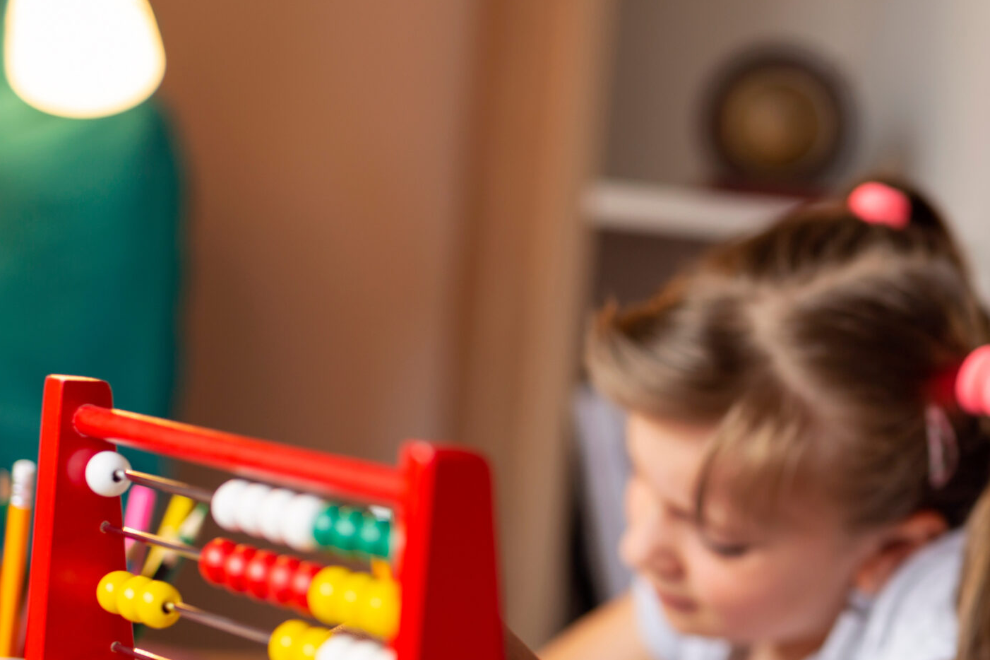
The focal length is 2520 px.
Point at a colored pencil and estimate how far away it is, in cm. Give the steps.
Pixel: (14, 560)
Endpoints: (1, 657), (27, 462)
Size in pixels = √((27 - 1)² + (657 - 462)²) = 197 px
Physical size ≈ 9.2 cm
Distance = focal length × physical size / size in pixels = 2520 × 9.2 / 197 = 117.7 cm
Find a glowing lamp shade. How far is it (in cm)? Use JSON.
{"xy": [81, 30], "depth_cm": 148.7}
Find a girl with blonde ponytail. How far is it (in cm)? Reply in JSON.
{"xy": [837, 523], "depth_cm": 150.8}
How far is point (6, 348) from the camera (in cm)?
157.1
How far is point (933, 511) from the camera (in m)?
1.533
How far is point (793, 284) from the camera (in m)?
1.516
